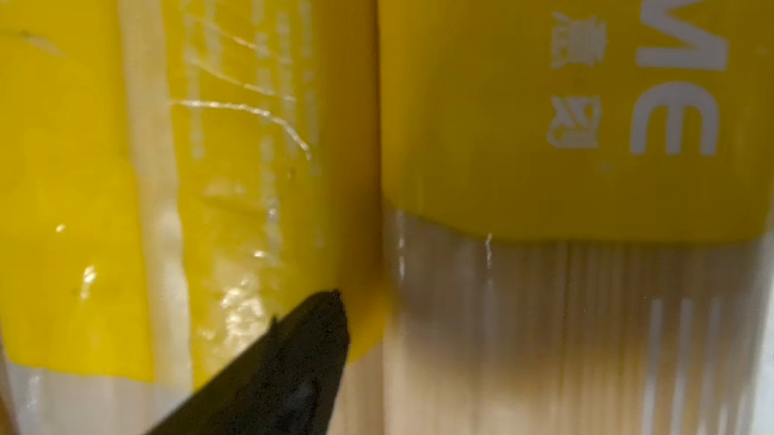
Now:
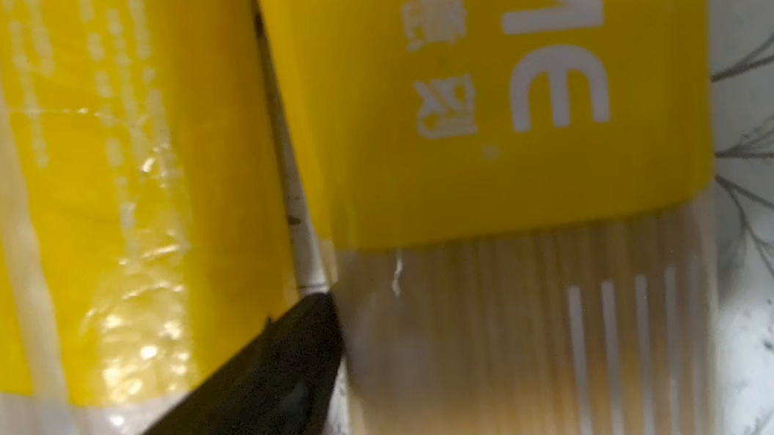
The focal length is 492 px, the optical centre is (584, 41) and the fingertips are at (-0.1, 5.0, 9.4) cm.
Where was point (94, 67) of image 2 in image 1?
[258, 65]
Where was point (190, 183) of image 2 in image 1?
[332, 181]
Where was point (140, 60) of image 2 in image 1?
[302, 61]
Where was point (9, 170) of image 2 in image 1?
[162, 159]
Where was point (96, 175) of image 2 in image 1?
[248, 170]
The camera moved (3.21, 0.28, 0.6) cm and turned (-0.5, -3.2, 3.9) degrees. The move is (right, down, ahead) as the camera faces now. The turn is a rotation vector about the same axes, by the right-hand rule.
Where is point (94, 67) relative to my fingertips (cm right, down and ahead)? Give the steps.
In image 1: (258, 65)
Lens distortion: small
Corrected for the turn = (258, 65) rotated by (0.5, 3.2, -3.9) degrees = (298, 80)
Parallax in x = 298 - 94 = 204 px
Pixels from centre = 298 - 584 = -286 px
Depth = (focal length · move right - pixels from centre · move ahead) / parallax = (492 · 3.21 - (-286) · 0.6) / 204 = (1579.32 - (-171.6)) / 204 = 1750.92 / 204 = 8.6 cm
Right of the camera = (x - centre x) · depth / focal length = (94 - 584) · 8.6 / 492 = -8.6 cm
Down from the camera = (y - centre y) · depth / focal length = (67 - 41) · 8.6 / 492 = 0.5 cm
Offset = (right, down, depth) - fingertips = (-8.6, 0.5, 8.6) - (-0.1, 5.0, 9.4) = (-8.5, -4.5, -0.8) cm
If I closed now, would that point be between the fingertips? no
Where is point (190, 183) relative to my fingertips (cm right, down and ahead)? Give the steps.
In image 1: (332, 181)
Lens distortion: small
Corrected for the turn = (332, 181) rotated by (0.5, 3.2, -3.9) degrees = (376, 188)
Parallax in x = 376 - 190 = 186 px
Pixels from centre = 376 - 584 = -208 px
Depth = (focal length · move right - pixels from centre · move ahead) / parallax = (492 · 3.21 - (-208) · 0.6) / 186 = (1579.32 - (-124.8)) / 186 = 1704.12 / 186 = 9.2 cm
Right of the camera = (x - centre x) · depth / focal length = (190 - 584) · 9.2 / 492 = -7.4 cm
Down from the camera = (y - centre y) · depth / focal length = (183 - 41) · 9.2 / 492 = 2.7 cm
Offset = (right, down, depth) - fingertips = (-7.4, 2.7, 9.2) - (-0.1, 5.0, 9.4) = (-7.3, -2.3, -0.2) cm
If I closed now, would that point be between the fingertips? no
